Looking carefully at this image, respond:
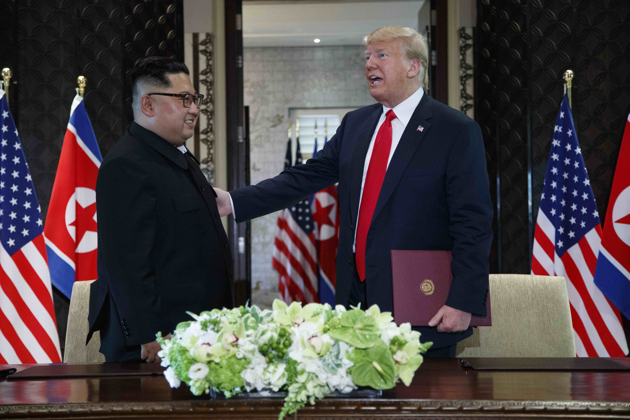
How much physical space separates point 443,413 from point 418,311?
0.61 meters

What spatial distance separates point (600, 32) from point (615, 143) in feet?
2.10

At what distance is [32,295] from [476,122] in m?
2.43

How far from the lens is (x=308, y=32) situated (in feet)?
23.8

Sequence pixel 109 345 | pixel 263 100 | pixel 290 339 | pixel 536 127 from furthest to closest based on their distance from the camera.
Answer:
pixel 263 100
pixel 536 127
pixel 109 345
pixel 290 339

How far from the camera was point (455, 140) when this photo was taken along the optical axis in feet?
5.97

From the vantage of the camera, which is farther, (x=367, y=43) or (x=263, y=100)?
(x=263, y=100)

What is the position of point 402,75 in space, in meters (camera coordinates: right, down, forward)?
(0.31, -0.48, 1.97)

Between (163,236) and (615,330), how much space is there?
8.05ft

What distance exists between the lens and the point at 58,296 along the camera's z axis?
11.5 ft

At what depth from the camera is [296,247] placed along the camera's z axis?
6.01 metres

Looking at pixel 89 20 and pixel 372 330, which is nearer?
pixel 372 330

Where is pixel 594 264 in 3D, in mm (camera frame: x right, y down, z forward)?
(1526, 297, 3031)

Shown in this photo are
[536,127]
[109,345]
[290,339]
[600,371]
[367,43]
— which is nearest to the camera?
[290,339]

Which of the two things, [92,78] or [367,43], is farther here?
[92,78]

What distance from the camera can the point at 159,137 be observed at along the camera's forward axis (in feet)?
6.01

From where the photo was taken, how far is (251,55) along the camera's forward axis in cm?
775

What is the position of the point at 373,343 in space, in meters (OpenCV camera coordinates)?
(0.11, 0.25, 1.02)

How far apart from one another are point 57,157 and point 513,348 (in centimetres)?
294

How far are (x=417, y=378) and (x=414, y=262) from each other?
1.38ft

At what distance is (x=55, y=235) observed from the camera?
3143 millimetres

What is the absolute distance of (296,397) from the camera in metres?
1.01

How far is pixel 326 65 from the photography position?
25.4 feet
